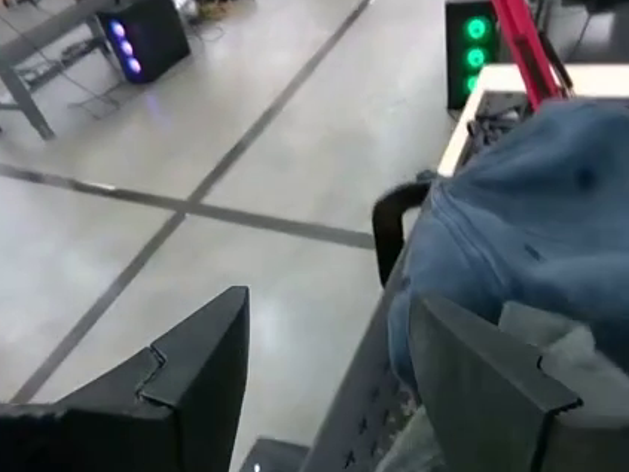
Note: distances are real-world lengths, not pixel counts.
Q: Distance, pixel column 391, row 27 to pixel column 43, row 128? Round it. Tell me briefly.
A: Approximately 2.2 m.
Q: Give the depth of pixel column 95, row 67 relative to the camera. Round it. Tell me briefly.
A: Pixel column 95, row 67 sits about 3.5 m away.
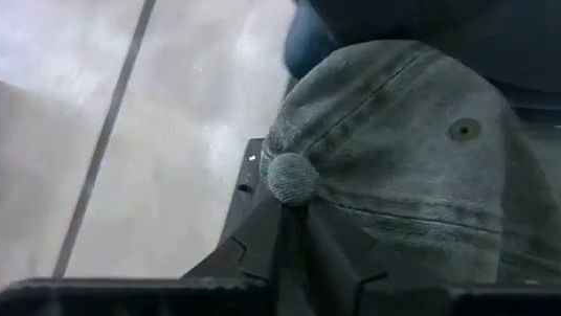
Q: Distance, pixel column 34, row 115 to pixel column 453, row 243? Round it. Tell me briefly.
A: Approximately 2.3 m.
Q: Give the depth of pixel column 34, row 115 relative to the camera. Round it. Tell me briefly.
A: Pixel column 34, row 115 sits about 1.8 m away.
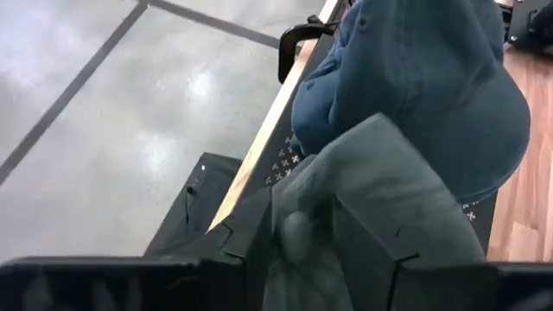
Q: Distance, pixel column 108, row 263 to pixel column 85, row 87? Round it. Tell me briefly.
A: Approximately 1.8 m.
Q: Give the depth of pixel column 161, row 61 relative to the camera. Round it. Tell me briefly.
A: Pixel column 161, row 61 sits about 1.5 m away.
